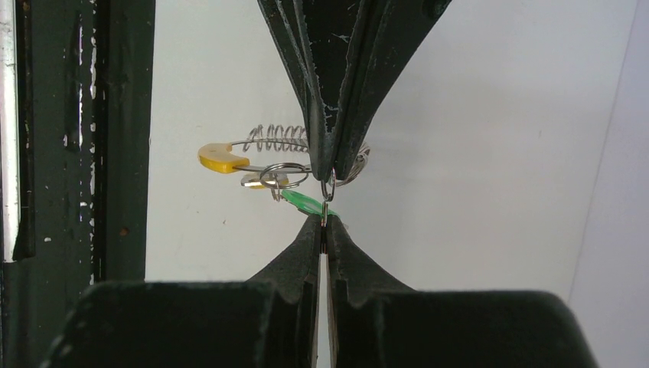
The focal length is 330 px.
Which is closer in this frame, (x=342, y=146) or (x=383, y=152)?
(x=342, y=146)

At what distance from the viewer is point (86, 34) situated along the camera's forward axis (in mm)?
257

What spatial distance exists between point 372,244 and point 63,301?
0.310 m

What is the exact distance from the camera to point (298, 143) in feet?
1.127

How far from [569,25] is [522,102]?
141 mm

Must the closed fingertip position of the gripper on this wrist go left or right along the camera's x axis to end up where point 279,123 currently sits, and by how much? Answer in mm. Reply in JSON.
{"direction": "left", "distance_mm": 46}

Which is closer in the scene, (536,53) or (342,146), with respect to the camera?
(342,146)

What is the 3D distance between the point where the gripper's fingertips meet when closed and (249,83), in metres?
0.213

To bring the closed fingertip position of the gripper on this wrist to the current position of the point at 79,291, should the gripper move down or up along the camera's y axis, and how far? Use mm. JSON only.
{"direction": "down", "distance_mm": 76}

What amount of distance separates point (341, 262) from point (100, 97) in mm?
281

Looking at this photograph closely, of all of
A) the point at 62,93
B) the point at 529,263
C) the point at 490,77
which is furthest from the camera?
the point at 529,263

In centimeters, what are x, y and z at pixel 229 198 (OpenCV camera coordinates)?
(-9.7, 1.5, 32.6)

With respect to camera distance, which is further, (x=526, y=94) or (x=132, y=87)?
(x=526, y=94)

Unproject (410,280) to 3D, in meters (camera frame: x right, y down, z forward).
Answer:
(0.112, 0.130, 0.441)

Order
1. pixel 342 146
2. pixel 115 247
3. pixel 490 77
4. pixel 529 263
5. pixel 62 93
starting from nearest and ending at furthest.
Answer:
pixel 342 146 → pixel 62 93 → pixel 115 247 → pixel 490 77 → pixel 529 263

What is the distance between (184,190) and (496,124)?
0.409 m

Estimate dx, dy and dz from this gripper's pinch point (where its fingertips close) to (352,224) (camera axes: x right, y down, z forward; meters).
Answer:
(0.031, 0.030, 0.240)

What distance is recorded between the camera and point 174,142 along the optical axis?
0.976ft

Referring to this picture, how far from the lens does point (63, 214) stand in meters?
0.270

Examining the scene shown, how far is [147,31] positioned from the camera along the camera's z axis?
279mm

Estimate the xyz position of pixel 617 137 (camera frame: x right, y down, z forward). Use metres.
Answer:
(0.492, -0.079, 0.553)

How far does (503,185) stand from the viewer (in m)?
0.483

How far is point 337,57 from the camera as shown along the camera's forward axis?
9.2 cm

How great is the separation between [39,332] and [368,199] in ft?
1.091

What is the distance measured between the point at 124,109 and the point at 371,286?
292mm

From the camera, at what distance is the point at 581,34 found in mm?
496

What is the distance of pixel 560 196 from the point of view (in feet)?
1.782
